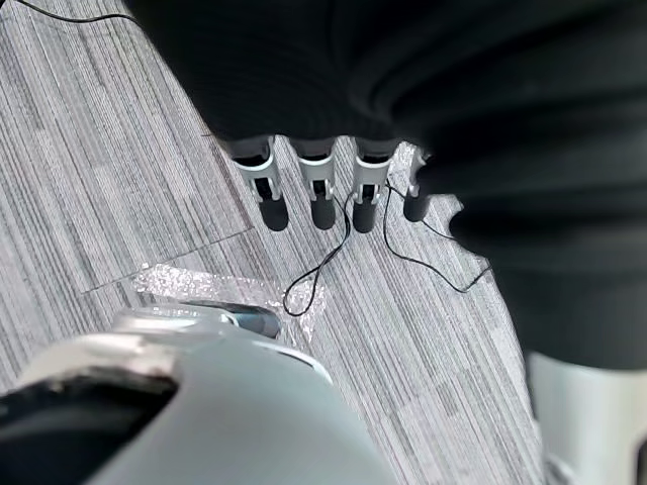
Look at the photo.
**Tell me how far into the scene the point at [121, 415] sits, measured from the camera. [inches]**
About 4.3 inches

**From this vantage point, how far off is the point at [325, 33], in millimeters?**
About 57 millimeters

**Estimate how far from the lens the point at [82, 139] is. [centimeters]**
About 54.1 centimeters

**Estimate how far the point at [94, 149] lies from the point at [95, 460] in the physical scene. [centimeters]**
About 61.6 centimeters

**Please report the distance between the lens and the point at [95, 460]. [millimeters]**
About 98 millimeters

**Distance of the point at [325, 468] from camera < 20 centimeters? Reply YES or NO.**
YES

